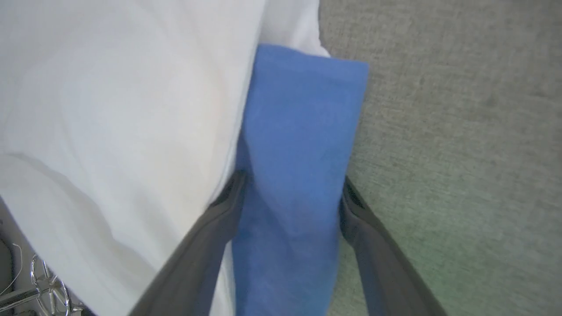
### Report the depth value at pixel <471, 142>. [millimetres] A rough figure will do. Tell me briefly.
Measured from the camera, pixel <471, 142> is 71 mm away.

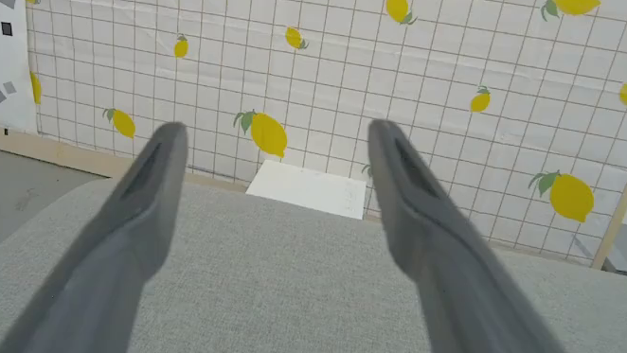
### Report the depth value at the white box at <308, 188>. [millimetres] A rough figure will do. Tell me briefly.
Measured from the camera, the white box at <308, 188> is 948 mm away.

